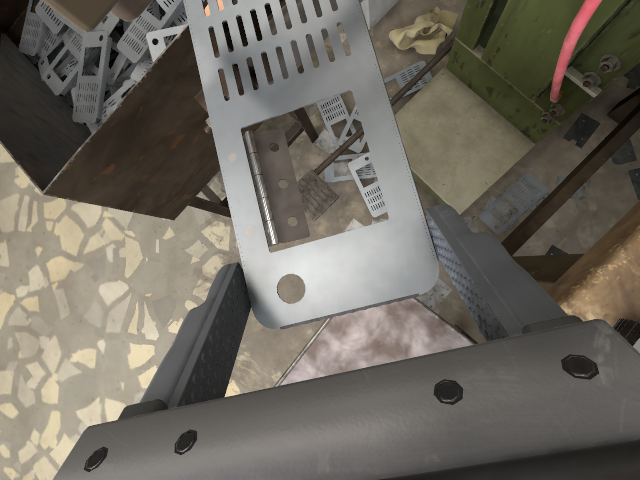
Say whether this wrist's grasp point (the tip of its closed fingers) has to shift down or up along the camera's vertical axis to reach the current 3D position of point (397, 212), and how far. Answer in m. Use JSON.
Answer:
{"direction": "up", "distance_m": 0.018}

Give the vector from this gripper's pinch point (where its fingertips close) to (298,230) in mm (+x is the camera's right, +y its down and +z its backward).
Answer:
(-17, -11, -3)

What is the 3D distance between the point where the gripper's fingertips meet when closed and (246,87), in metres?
0.092

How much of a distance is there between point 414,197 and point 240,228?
80 millimetres

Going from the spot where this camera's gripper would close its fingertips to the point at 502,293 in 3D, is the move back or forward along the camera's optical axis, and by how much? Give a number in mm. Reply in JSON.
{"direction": "back", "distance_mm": 67}

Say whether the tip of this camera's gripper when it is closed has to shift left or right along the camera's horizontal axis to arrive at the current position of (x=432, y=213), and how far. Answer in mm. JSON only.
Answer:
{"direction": "right", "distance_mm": 39}

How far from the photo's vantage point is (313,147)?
1148 millimetres

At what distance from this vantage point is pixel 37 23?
0.848 meters

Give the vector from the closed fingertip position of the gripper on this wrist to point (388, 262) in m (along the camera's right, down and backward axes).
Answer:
(0.023, 0.003, 0.011)

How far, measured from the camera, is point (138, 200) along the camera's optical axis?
65.4 centimetres

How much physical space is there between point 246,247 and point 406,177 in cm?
7.9

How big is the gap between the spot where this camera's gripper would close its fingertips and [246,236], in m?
0.042

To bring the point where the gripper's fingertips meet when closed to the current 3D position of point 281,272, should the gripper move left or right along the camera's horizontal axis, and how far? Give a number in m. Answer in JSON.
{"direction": "left", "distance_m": 0.024}

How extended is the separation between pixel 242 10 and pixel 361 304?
15.6cm

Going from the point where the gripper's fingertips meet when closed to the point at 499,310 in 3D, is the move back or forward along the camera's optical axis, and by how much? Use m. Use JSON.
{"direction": "back", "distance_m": 0.070}

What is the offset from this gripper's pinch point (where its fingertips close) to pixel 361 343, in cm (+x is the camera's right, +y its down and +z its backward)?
(5.1, 13.6, -30.5)

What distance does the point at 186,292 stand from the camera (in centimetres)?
120.2

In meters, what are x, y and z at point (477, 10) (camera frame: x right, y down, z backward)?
(0.351, -0.511, -0.745)

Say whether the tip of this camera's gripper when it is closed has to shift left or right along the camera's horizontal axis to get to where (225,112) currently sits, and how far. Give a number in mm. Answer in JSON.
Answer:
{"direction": "left", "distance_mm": 53}

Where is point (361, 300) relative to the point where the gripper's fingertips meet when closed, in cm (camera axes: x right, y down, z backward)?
(1.1, 2.0, 1.0)
